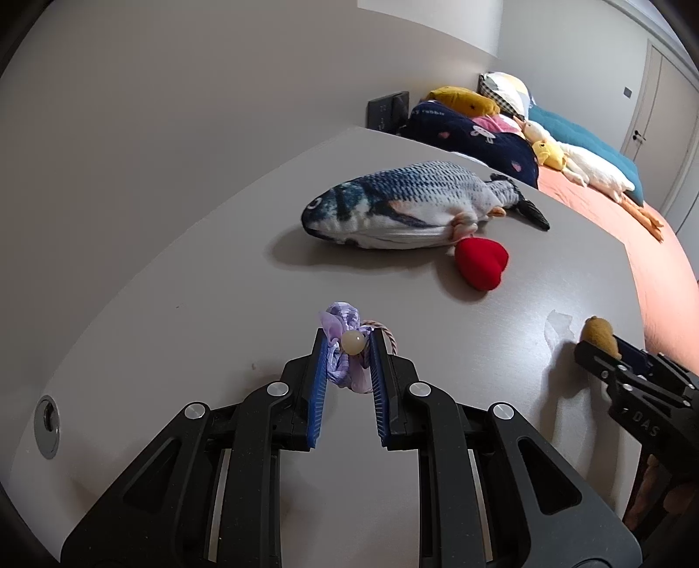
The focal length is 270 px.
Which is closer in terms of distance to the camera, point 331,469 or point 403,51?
point 331,469

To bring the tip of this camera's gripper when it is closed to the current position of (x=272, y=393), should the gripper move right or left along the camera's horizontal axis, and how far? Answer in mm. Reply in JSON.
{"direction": "left", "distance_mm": 24}

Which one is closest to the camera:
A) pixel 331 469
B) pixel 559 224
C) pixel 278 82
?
pixel 331 469

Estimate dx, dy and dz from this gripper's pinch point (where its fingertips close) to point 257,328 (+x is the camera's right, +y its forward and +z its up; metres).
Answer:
(-0.063, 0.043, 0.001)

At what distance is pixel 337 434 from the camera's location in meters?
0.132

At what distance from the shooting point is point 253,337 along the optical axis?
16.9 cm

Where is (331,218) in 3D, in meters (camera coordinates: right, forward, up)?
(-0.014, 0.190, 0.043)

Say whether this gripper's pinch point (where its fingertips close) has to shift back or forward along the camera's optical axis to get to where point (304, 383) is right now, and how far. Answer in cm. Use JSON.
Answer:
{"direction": "back", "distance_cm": 5.0}

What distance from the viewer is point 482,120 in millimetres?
512

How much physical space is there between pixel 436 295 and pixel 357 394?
3.66 inches

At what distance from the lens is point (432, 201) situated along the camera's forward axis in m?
0.191

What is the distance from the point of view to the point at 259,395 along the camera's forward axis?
73 millimetres

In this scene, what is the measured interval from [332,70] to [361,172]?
167 millimetres

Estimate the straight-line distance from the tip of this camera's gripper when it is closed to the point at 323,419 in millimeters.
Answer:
48

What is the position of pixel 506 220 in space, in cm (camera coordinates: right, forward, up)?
(16.8, 25.4, 6.3)

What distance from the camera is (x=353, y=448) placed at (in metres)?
0.127

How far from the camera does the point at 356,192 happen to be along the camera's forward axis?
193 millimetres

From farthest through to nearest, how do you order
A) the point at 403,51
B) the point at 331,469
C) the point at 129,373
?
the point at 403,51 → the point at 129,373 → the point at 331,469

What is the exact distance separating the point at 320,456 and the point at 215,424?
83mm

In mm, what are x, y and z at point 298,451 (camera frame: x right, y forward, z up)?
(-29, 125, -96)

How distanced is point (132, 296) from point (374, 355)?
22.5 cm

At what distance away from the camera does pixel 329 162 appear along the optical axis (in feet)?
1.052

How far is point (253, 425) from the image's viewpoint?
61mm

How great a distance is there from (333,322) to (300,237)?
12.1cm

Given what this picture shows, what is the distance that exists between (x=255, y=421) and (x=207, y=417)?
0.051ft

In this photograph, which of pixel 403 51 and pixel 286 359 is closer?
pixel 286 359
